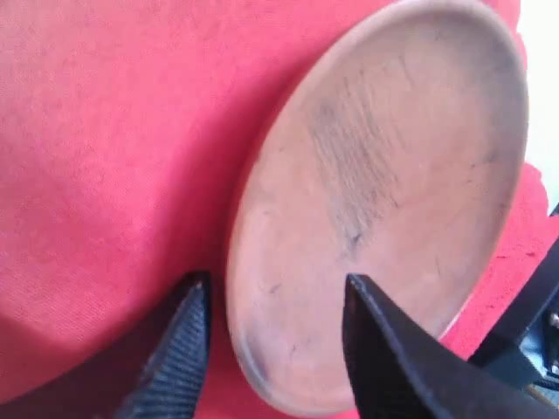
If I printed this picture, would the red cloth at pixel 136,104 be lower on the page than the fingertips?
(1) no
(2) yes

1

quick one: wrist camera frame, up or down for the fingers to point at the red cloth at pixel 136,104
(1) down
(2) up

2

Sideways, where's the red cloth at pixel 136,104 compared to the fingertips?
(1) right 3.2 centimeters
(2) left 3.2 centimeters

2

